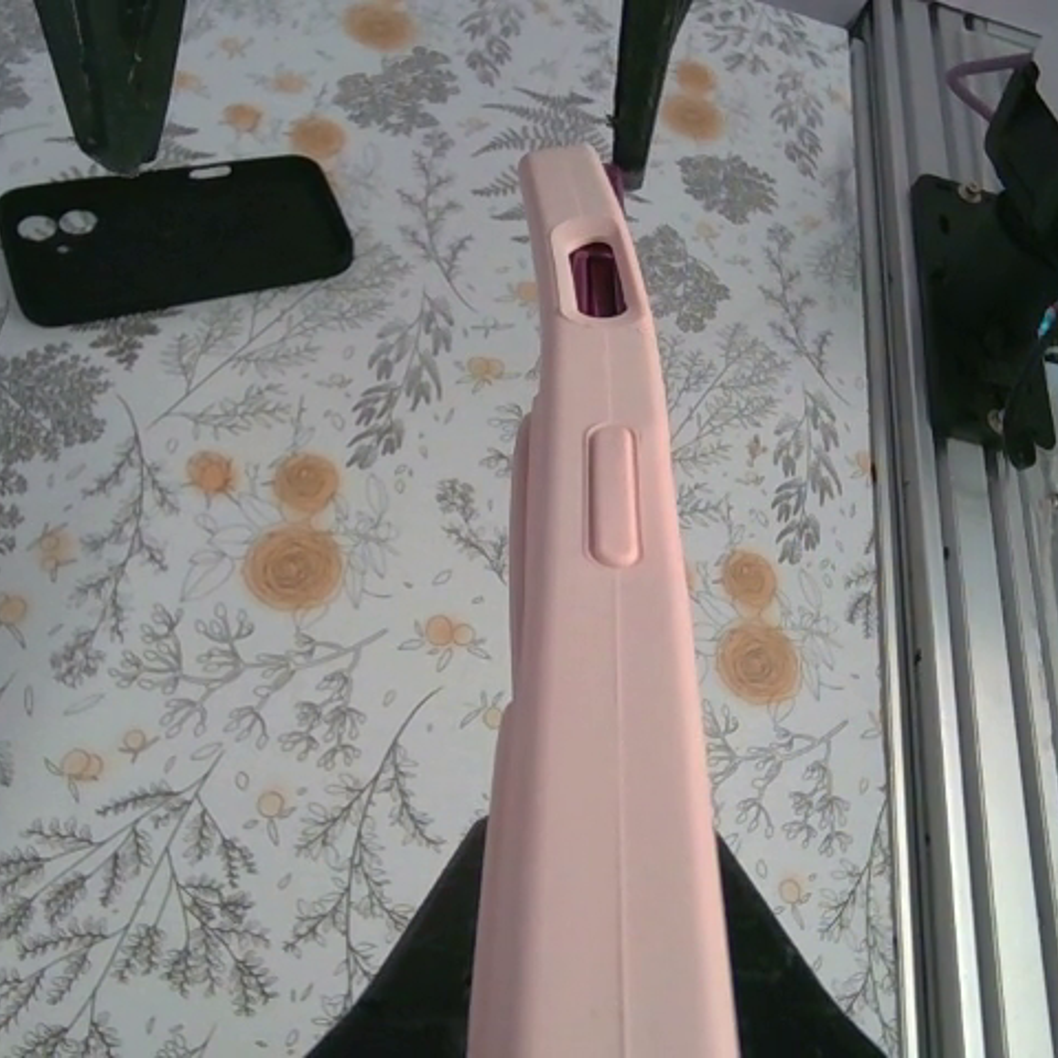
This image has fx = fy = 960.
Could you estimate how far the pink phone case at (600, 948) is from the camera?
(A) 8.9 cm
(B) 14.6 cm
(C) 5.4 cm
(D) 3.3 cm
(C) 5.4 cm
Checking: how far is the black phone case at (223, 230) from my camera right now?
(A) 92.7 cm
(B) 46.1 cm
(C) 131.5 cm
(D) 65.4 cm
(B) 46.1 cm
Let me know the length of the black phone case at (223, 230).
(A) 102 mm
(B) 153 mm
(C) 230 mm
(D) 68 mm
(B) 153 mm
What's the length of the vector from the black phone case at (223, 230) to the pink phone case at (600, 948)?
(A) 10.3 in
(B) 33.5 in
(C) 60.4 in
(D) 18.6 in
(D) 18.6 in
